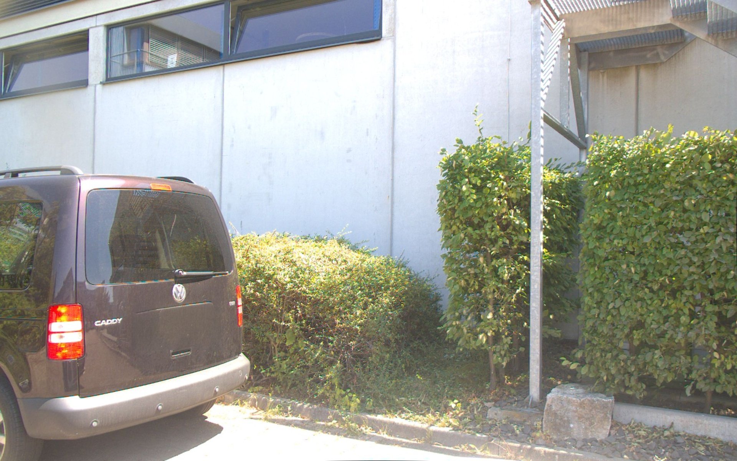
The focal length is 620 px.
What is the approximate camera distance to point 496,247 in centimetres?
499

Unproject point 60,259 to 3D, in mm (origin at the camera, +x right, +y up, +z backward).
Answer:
(-1797, -181, -3552)

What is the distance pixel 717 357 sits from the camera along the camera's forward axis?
414 centimetres

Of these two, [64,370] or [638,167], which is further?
[638,167]

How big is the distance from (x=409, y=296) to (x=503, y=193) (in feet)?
5.59

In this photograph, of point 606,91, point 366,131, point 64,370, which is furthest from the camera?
point 366,131

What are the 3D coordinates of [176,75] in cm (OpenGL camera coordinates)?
(-310, 226, -973)

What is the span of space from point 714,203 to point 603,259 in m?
0.78

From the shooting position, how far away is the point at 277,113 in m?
8.75

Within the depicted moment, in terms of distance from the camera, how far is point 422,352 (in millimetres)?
6238

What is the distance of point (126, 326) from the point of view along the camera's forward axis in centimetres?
386

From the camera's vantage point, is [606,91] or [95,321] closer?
[95,321]

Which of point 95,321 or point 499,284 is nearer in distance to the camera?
point 95,321

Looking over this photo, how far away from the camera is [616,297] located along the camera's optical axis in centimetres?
443

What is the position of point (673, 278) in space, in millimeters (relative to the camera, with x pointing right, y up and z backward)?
(2029, -335, -4209)

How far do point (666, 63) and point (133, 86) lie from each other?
798 cm

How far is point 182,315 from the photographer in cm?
409

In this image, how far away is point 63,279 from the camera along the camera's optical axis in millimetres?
3557

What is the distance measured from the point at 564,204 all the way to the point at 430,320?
6.62 ft

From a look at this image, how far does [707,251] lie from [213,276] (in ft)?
11.0

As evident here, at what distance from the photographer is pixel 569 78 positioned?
5.67 meters

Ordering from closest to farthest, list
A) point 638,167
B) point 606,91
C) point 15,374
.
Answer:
1. point 15,374
2. point 638,167
3. point 606,91

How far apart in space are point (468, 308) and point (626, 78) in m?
3.24
